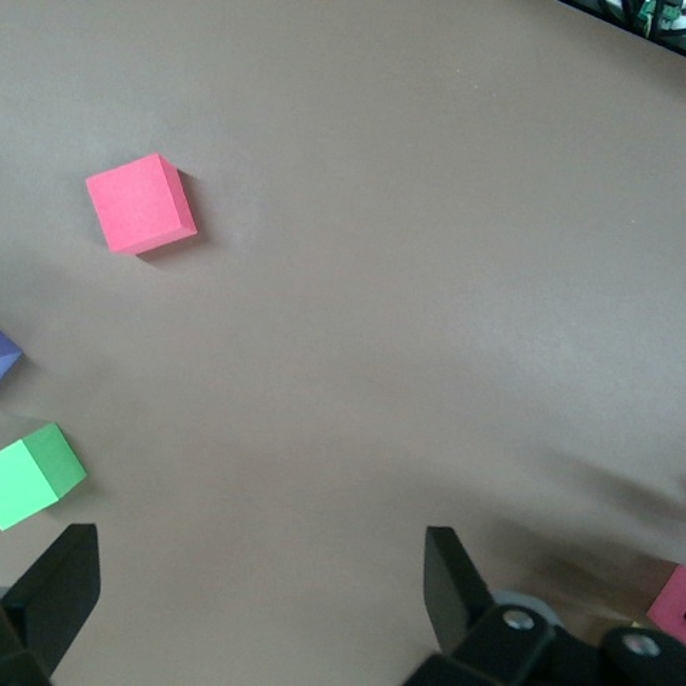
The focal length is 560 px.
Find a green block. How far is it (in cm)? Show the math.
Pixel: (32, 472)
Endpoints: (10, 446), (45, 507)
Apparent size = √((45 − 10)² + (507 − 446)²) = 70 px
Real size ≈ 5.9 cm
Distance from the camera = focal length × real size / apparent size = 560 × 5.9 / 70 = 47.2 cm
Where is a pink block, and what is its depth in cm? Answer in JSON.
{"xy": [140, 199], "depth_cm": 43.1}
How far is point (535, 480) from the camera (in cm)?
51.1
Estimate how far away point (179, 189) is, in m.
0.466
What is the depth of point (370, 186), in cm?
48.2
